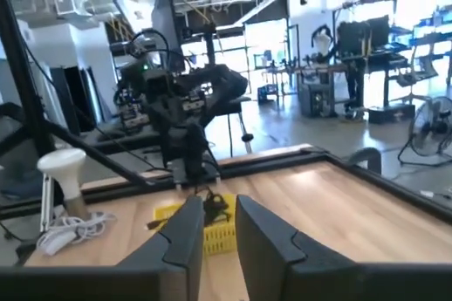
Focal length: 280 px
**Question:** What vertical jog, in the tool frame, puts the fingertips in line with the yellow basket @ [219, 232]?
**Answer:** Down 210 mm

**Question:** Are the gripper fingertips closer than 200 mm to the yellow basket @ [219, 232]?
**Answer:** No

